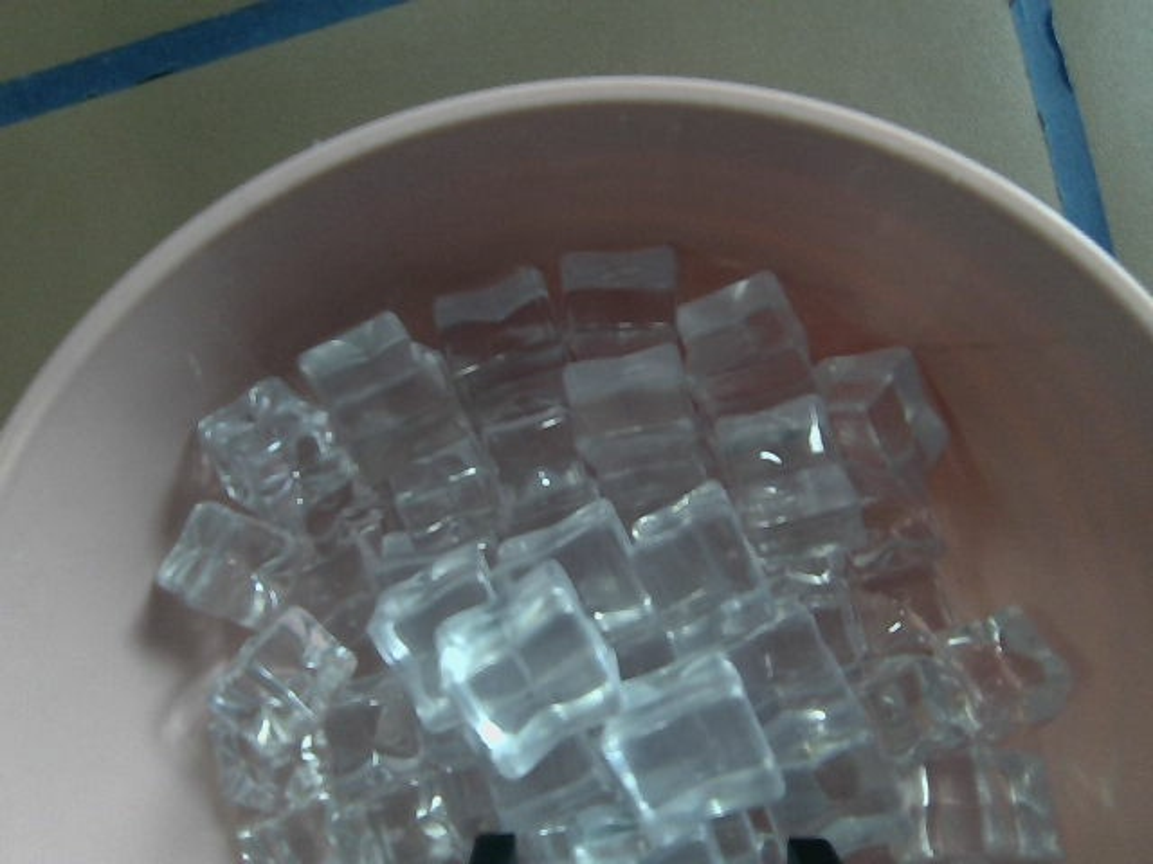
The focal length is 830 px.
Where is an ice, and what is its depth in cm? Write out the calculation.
Location: (530, 675)
Edge pixels: (461, 712), (596, 629)
Apparent size = √((596 - 461)² + (712 - 629)²) = 158 px
Physical size ≈ 2.8 cm
Depth = focal length · physical size / apparent size = 830 · 2.8 / 158 = 14.7 cm
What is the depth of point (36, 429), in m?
0.114
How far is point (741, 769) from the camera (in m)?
0.149
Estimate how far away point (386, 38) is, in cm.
20.3
